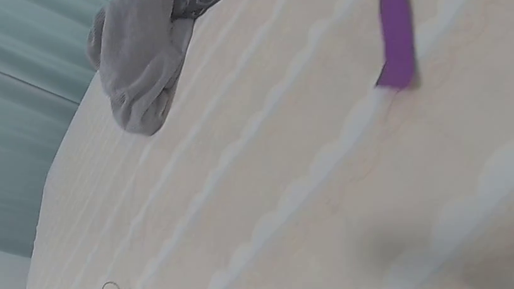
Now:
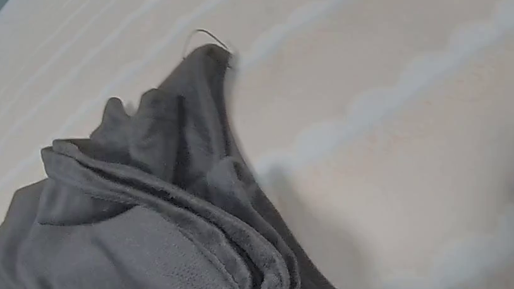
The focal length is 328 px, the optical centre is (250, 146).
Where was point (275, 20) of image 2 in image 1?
[142, 269]
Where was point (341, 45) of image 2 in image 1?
out of view
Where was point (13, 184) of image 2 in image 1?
out of view
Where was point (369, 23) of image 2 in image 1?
[168, 285]
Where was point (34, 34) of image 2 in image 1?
[65, 217]
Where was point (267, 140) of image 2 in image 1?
out of view
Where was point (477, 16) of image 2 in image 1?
out of view
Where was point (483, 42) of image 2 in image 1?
out of view
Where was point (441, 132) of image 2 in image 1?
out of view
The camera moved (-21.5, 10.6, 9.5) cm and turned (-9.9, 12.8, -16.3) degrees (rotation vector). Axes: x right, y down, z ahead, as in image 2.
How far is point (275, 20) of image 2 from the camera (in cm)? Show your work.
Match in image 1: (142, 269)
Lens distortion: too large to triangulate
Depth ≈ 19.6 cm
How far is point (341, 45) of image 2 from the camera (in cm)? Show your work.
Match in image 1: out of view, so can't triangulate
Depth ≈ 16.4 cm
